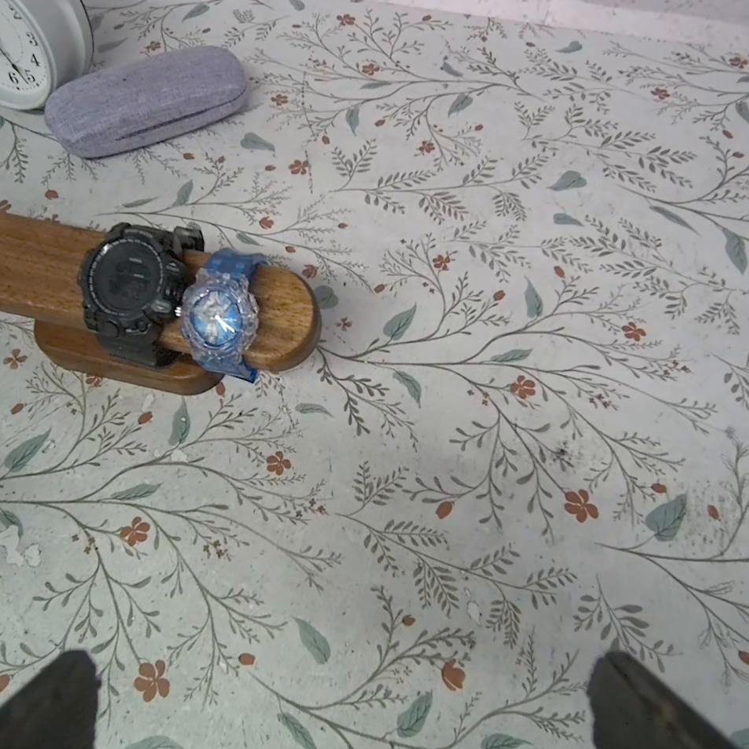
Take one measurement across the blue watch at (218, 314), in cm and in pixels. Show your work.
Real size ≈ 3.8 cm
Edge pixels: (178, 312), (257, 316)
Apparent size = √((257 − 178)² + (316 − 312)²) = 79 px
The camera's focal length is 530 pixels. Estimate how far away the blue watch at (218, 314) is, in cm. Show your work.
Depth = focal length × real size / apparent size = 530 × 3.8 / 79 = 25.5 cm
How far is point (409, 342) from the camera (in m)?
0.358
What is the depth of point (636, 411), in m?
0.336
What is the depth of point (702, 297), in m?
0.374
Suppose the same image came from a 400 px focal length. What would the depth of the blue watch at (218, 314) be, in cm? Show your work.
Depth = focal length × real size / apparent size = 400 × 3.8 / 79 = 19.2 cm
